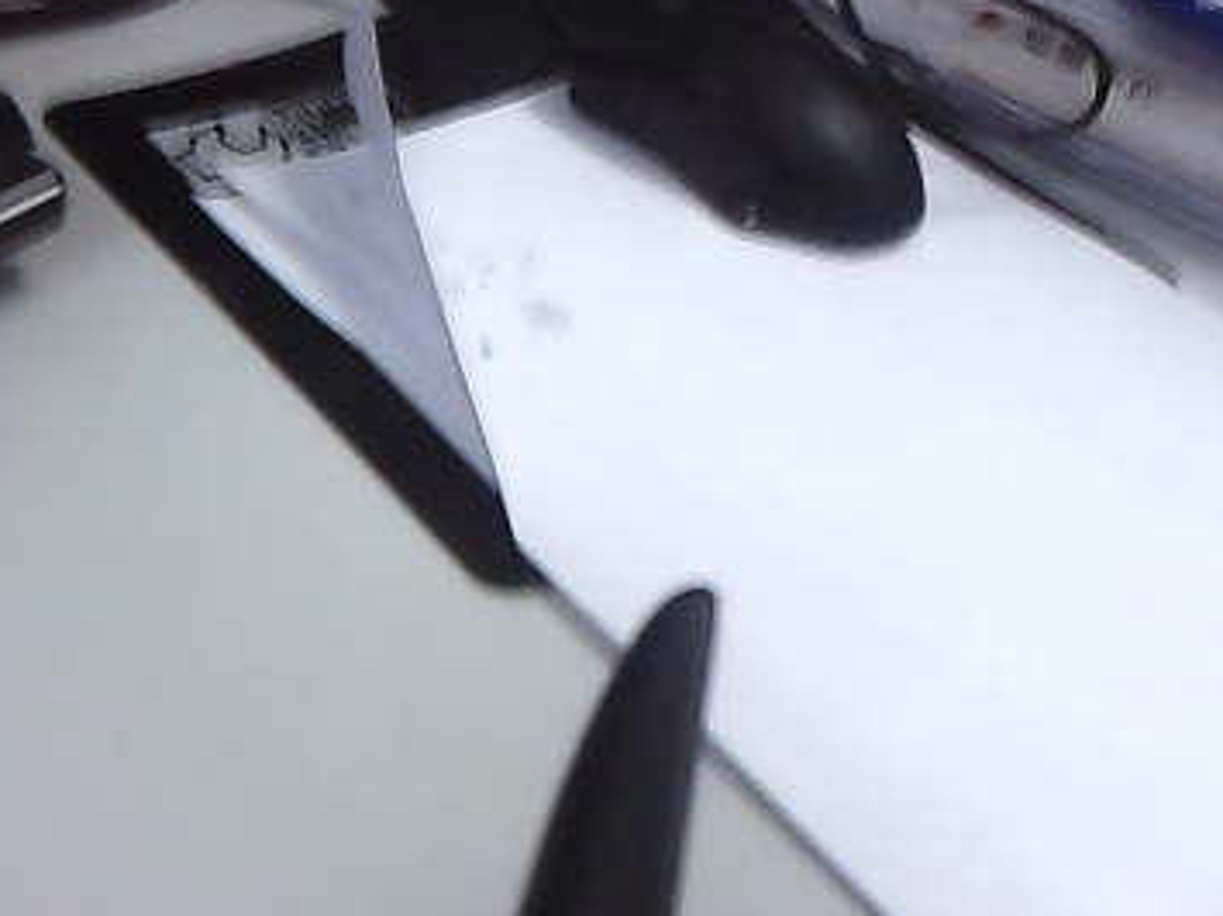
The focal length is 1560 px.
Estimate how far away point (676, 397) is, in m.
0.361
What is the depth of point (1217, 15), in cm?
45.0
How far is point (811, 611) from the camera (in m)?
0.315
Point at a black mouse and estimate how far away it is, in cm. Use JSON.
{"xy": [694, 56], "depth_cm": 44.2}
